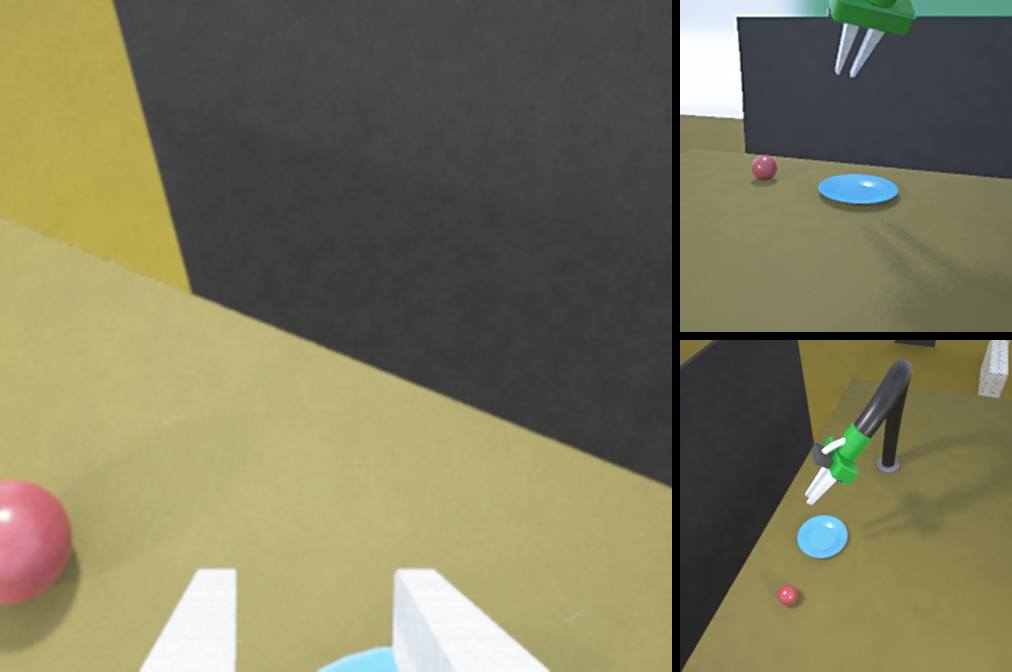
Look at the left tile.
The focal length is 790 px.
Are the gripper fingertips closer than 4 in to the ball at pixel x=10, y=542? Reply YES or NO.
NO.
